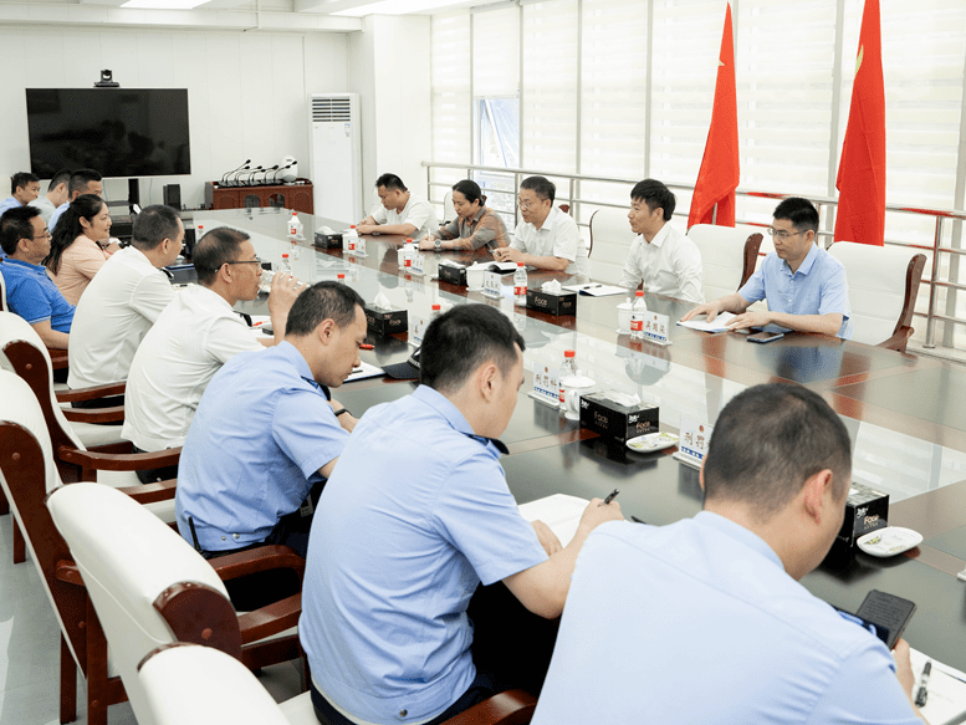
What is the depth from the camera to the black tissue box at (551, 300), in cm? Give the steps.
Opposite edges: (526, 299), (576, 304)
Actual size across the line of sight ~ 22.4 cm
Size in pixels = sqrt((576 - 526)**2 + (304 - 299)**2) = 50 px
Focal length ~ 900 px
Depth = focal length * actual size / size in pixels = 900 * 22.4 / 50 = 403.2 cm
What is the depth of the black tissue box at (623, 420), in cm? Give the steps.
Opposite edges: (579, 411), (659, 429)
Actual size across the line of sight ~ 22.3 cm
Size in pixels = sqrt((659 - 579)**2 + (429 - 411)**2) = 82 px
Depth = focal length * actual size / size in pixels = 900 * 22.3 / 82 = 244.8 cm
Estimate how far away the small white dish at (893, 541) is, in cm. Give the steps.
Opposite edges: (862, 551), (918, 532)
Actual size across the line of sight ~ 12.0 cm
Size in pixels = sqrt((918 - 862)**2 + (551 - 532)**2) = 59 px
Depth = focal length * actual size / size in pixels = 900 * 12.0 / 59 = 183.1 cm
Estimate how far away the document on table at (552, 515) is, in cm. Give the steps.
Opposite edges: (519, 505), (569, 543)
Actual size across the line of sight ~ 14.0 cm
Size in pixels = sqrt((569 - 519)**2 + (543 - 505)**2) = 63 px
Depth = focal length * actual size / size in pixels = 900 * 14.0 / 63 = 200.0 cm
